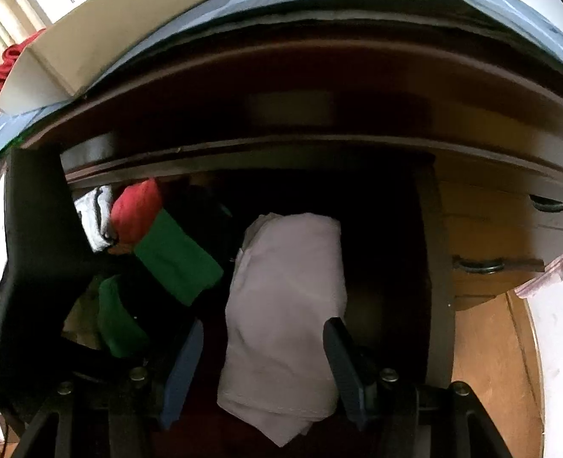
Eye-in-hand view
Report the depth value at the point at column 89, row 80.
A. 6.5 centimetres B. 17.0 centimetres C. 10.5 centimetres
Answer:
A
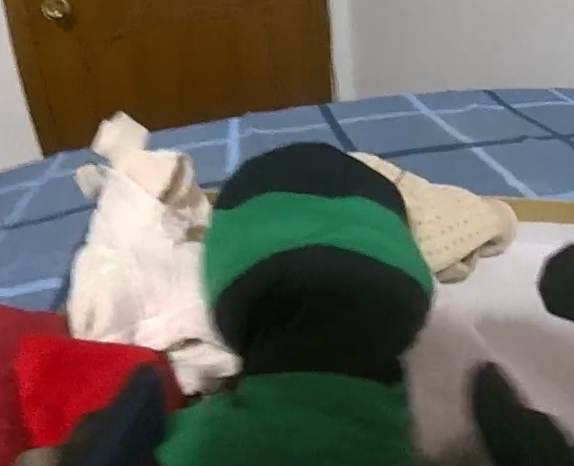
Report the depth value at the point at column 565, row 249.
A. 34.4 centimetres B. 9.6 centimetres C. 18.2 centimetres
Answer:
B
